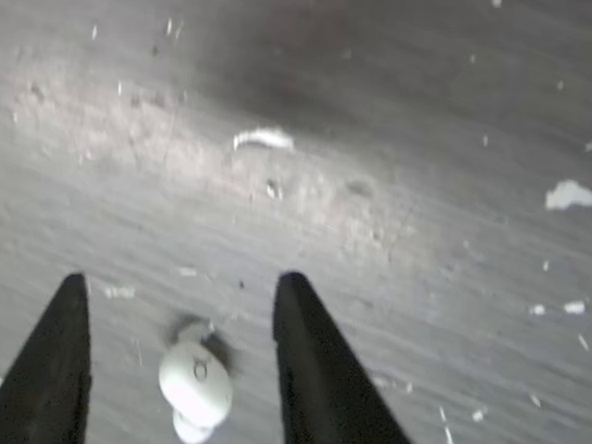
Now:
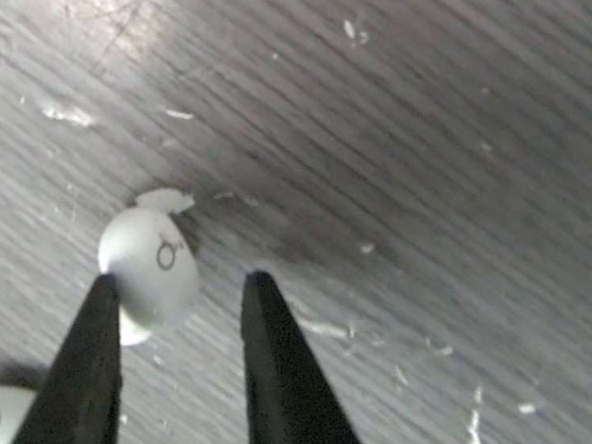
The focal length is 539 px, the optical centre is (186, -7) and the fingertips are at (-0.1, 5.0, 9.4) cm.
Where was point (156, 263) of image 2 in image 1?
[195, 376]
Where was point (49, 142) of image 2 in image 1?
[112, 312]
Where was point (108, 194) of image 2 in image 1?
[158, 338]
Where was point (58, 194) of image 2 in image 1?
[126, 347]
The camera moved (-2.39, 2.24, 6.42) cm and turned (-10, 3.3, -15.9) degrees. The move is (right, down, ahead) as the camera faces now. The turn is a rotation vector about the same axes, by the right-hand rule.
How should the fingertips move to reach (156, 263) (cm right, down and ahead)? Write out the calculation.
Match in image 1: (195, 376)
Lens distortion: small, but non-square pixels can throw off triangulation
Estimated depth: about 9.5 cm
Right of the camera: about -0.5 cm
Down from the camera: about 4.5 cm
Offset = (right, down, depth) - fingertips = (-0.5, 4.5, 9.5) - (-0.1, 5.0, 9.4) = (-0.4, -0.5, 0.1) cm
Between the fingers? yes
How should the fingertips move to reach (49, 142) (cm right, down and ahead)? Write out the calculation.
Match in image 1: (112, 312)
Lens distortion: small, but non-square pixels can throw off triangulation
Estimated depth: about 10.7 cm
Right of the camera: about -2.7 cm
Down from the camera: about 2.8 cm
Offset = (right, down, depth) - fingertips = (-2.7, 2.8, 10.7) - (-0.1, 5.0, 9.4) = (-2.6, -2.2, 1.3) cm
Between the fingers? no
